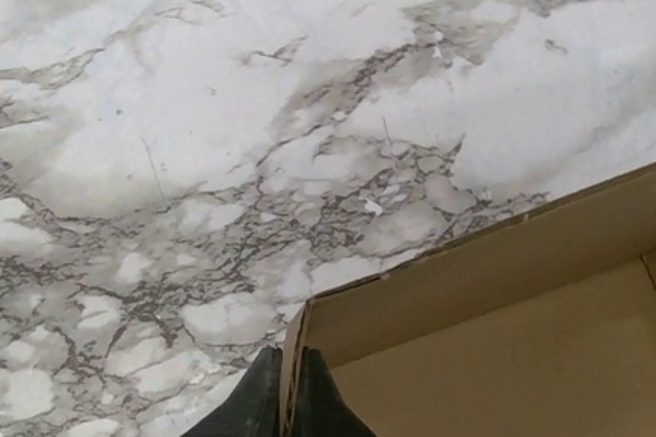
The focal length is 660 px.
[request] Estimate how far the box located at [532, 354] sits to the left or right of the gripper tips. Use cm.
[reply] right 10.1 cm
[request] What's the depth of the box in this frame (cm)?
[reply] ~29.3 cm
